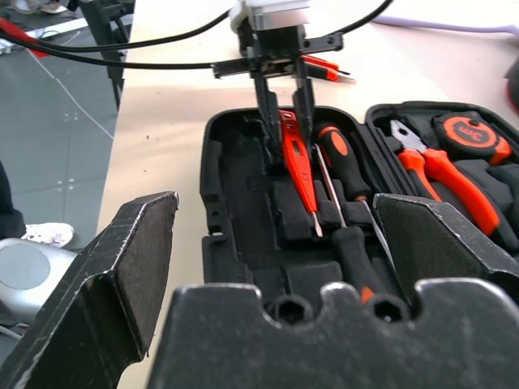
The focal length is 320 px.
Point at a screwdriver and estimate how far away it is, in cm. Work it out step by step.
Pixel: (293, 145)
Edge pixels: (291, 176), (311, 170)
Span in the image = sqrt((311 - 291)**2 + (176 - 170)**2) = 21 px
Real span ~ 1.6 cm
Depth = focal length * real span / span in the image = 320 * 1.6 / 21 = 24.4 cm
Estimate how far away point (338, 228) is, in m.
0.22
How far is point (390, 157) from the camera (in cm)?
26.5
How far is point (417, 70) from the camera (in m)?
0.43
